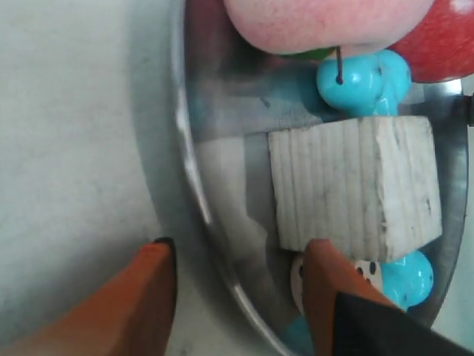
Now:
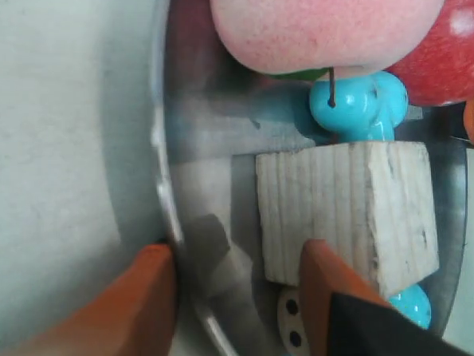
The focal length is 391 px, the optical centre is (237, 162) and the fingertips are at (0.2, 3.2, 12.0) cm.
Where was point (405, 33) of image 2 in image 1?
[407, 11]
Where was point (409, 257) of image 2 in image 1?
[414, 223]
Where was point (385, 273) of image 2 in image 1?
[393, 237]
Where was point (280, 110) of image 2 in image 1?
[290, 91]
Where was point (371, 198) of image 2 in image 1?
[379, 168]
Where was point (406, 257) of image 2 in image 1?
[412, 223]
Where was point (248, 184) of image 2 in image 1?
[262, 160]
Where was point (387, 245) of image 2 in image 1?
[395, 211]
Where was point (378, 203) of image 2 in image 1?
[385, 172]
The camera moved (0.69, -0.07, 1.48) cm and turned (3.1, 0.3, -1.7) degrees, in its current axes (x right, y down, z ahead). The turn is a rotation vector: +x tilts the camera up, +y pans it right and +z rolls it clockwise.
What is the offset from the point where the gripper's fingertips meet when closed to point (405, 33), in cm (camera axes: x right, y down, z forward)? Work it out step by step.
Match in image 1: (407, 11)
Lens distortion: small
Without the rotation = (407, 11) rotated by (-3.1, -0.3, 1.7) degrees = (405, 40)
Parallax in y = 40 − 33 = 7 px, too small to triangulate
Estimated depth ≈ 11.7 cm
Right of the camera = (x − centre x) × depth ÷ focal length = (405 − 237) × 11.7 ÷ 391 = 5.0 cm
Down from the camera = (y − centre y) × depth ÷ focal length = (33 − 162) × 11.7 ÷ 391 = -3.9 cm
From the fingertips = (right, down, depth) − fingertips = (5.0, -3.9, 11.7) − (0.2, 3.2, 12.0) = (4.8, -7.1, -0.3) cm
Between the fingers? no
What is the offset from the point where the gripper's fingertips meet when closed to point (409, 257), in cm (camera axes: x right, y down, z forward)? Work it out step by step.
Match in image 1: (414, 223)
Lens distortion: small
Without the rotation = (414, 223) rotated by (-3.1, -0.3, 1.7) degrees = (411, 250)
Parallax in y = 250 − 257 = -7 px, too small to triangulate
Estimated depth ≈ 13.2 cm
Right of the camera = (x − centre x) × depth ÷ focal length = (409 − 237) × 13.2 ÷ 391 = 5.8 cm
Down from the camera = (y − centre y) × depth ÷ focal length = (257 − 162) × 13.2 ÷ 391 = 3.2 cm
From the fingertips = (right, down, depth) − fingertips = (5.8, 3.2, 13.2) − (0.2, 3.2, 12.0) = (5.6, 0.0, 1.2) cm
Between the fingers? no
